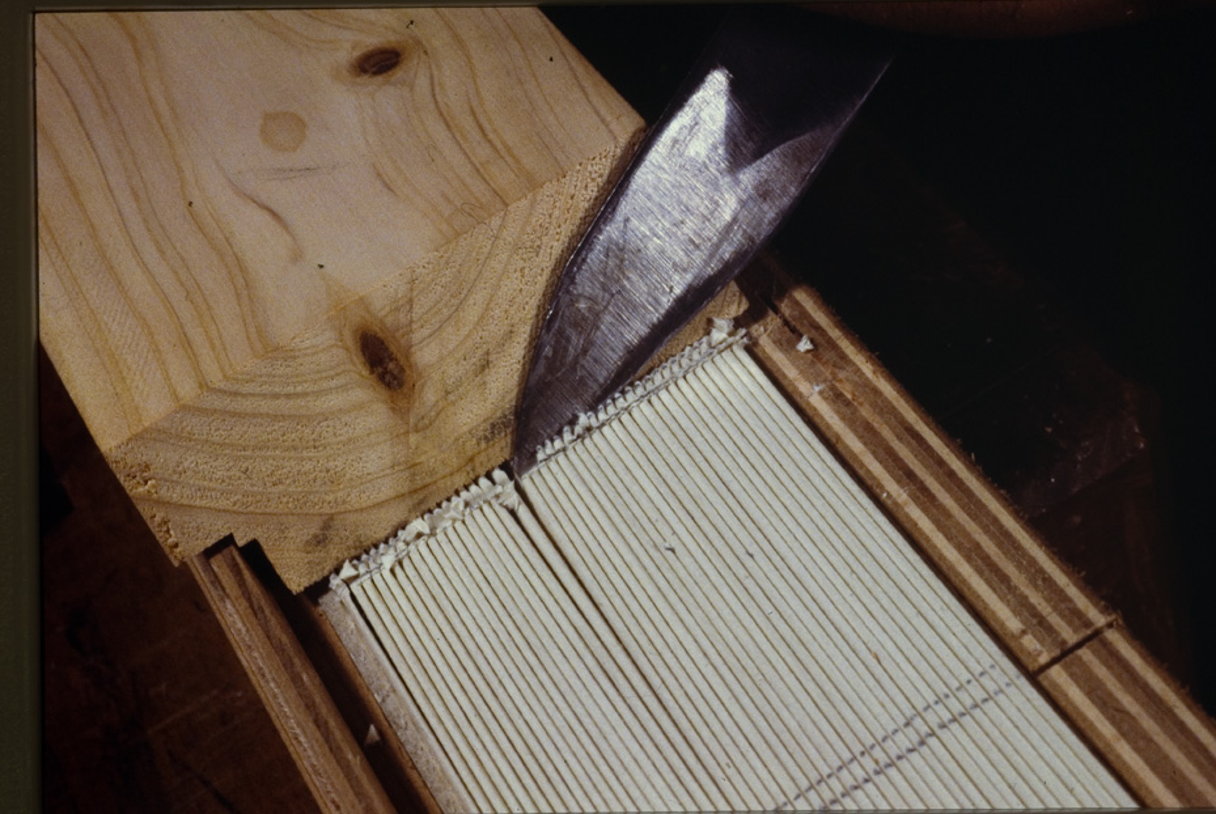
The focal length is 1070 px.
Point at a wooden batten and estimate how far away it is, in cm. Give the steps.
Position in the image: (308, 254)
Opposite edges: (104, 448), (549, 24)
Apparent size = √((549 − 104)² + (448 − 24)²) = 615 px
Actual size ≈ 6.2 cm
Depth = focal length × actual size / apparent size = 1070 × 6.2 / 615 = 10.8 cm
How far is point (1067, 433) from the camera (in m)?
0.14
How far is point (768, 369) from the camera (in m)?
0.11
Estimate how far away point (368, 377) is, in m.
0.11
